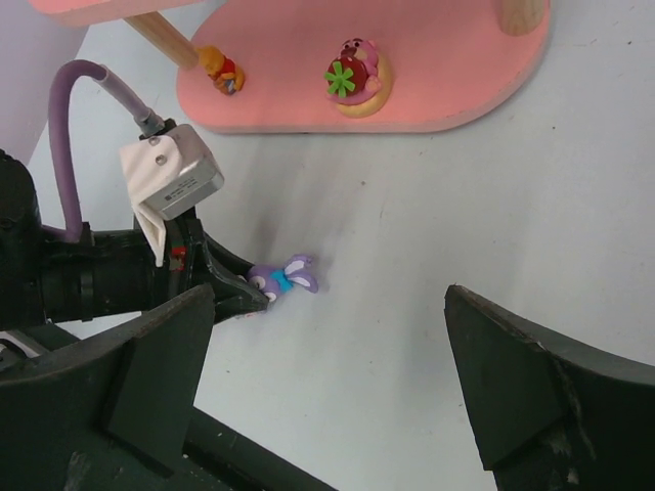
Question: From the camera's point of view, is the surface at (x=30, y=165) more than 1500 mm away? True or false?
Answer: False

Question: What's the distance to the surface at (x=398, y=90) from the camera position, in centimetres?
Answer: 33.8 cm

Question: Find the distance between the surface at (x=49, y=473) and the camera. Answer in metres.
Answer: 0.067 m

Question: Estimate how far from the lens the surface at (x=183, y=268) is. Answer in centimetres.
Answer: 24.6 cm

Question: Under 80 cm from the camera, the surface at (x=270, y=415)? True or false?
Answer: True

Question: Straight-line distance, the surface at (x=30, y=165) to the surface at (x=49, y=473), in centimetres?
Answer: 71.8 cm

